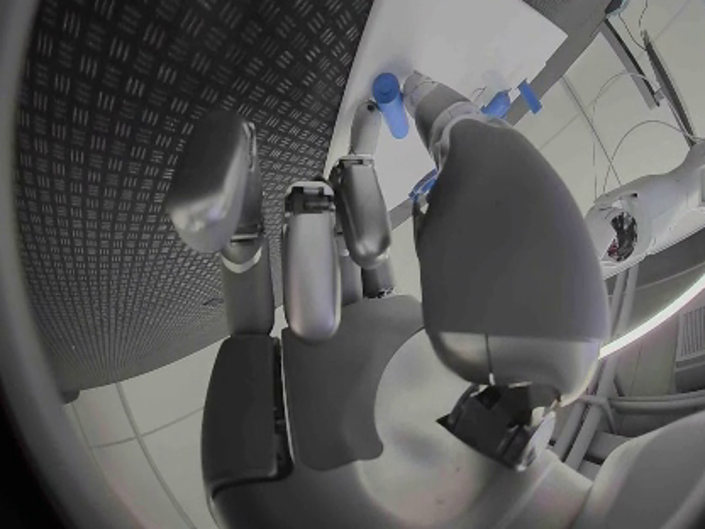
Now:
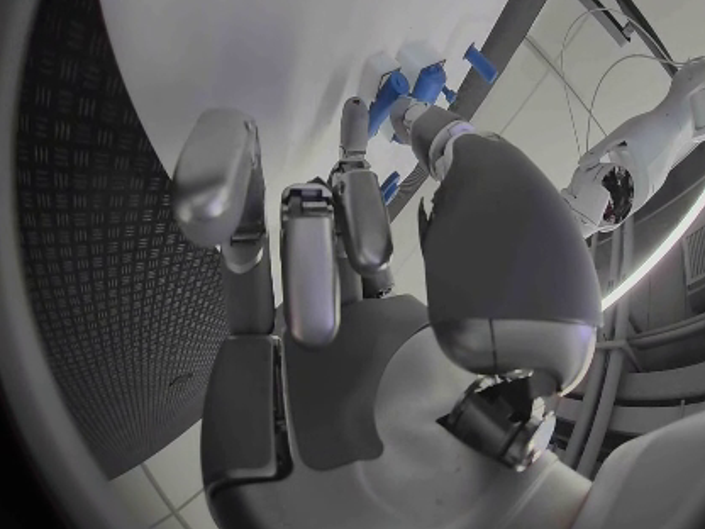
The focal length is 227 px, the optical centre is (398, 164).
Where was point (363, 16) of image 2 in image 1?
[478, 47]
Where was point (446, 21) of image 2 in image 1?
[515, 58]
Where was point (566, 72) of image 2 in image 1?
[596, 120]
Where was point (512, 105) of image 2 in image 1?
[539, 139]
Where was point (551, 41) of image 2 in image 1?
[586, 88]
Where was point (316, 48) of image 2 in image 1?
[451, 60]
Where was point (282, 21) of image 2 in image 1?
[446, 39]
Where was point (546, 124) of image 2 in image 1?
[568, 165]
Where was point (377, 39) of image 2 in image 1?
[477, 63]
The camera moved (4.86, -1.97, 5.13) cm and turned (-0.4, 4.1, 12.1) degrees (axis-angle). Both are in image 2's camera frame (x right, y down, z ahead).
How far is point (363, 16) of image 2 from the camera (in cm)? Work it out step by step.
Match in image 1: (478, 47)
Lens distortion: too large to triangulate
Depth by eye ≈ 10.3 cm
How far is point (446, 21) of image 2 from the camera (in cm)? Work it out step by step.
Match in image 1: (515, 58)
Lens distortion: too large to triangulate
Depth by eye ≈ 17.6 cm
